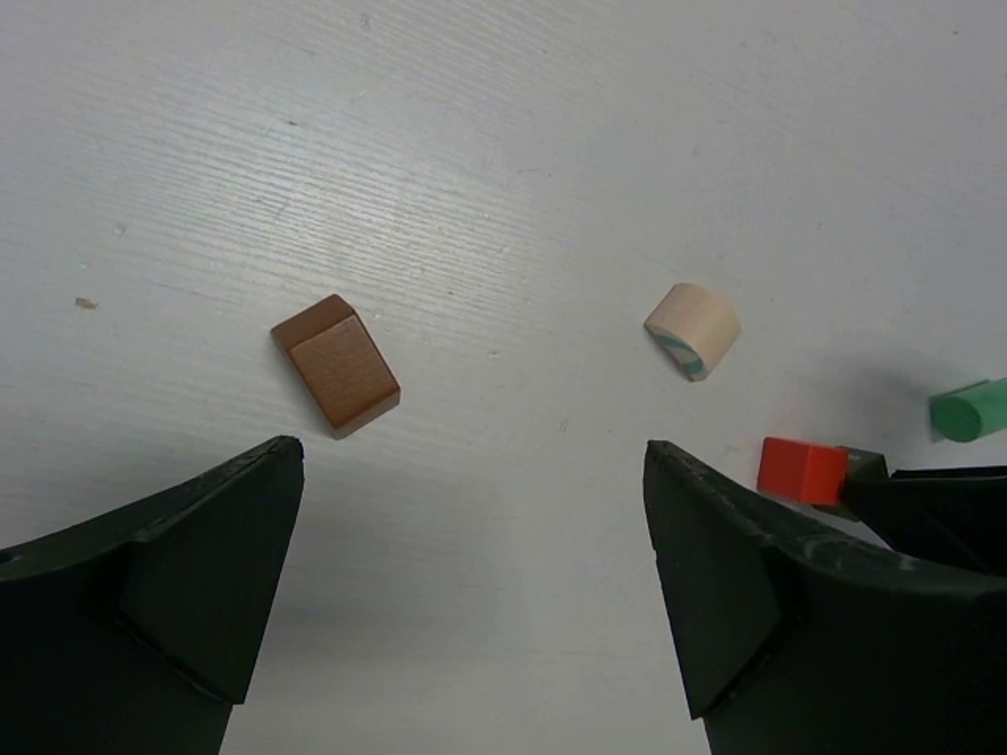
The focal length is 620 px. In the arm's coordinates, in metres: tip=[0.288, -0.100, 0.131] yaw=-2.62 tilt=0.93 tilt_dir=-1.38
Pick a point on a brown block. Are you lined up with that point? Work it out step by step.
Brown block: pixel (326, 345)
Spot straight below the gripper: (373, 418)
Gap right in the image ≈ -0.020 m
Gap up in the image ≈ 0.029 m
Image right, in the arm's axes = (cos(yaw), sin(yaw)) = (cos(-2.62), sin(-2.62)) = (-0.867, -0.498)
Image up, in the arm's axes = (-sin(yaw), cos(yaw)) = (0.498, -0.867)
Move = gap right × image right + gap up × image up = -0.020 × (-0.867, -0.498) + 0.029 × (0.498, -0.867) = (0.032, -0.015) m
Goal = tip + move = (0.288, -0.100) + (0.032, -0.015) = (0.320, -0.115) m
Distance to move = √(0.032² + (-0.015)²) = 0.035 m
Lined up (within 0.02 m)? 0.035 ≥ 0.02, so no
